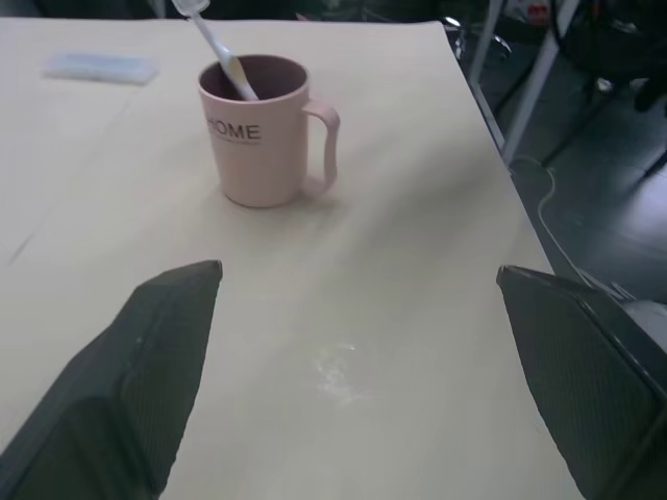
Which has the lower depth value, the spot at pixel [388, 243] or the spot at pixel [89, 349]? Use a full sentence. Between the spot at pixel [388, 243] and the spot at pixel [89, 349], the one closer to the camera is the spot at pixel [89, 349].
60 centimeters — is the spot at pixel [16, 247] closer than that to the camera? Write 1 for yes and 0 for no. 1
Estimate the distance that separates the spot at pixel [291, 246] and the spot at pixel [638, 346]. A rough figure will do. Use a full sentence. The distance separating the spot at pixel [291, 246] and the spot at pixel [638, 346] is roughly 26 centimeters.
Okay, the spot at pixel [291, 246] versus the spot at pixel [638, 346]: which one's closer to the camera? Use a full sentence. Depth-wise, of the spot at pixel [291, 246] and the spot at pixel [638, 346], the nearer is the spot at pixel [638, 346].
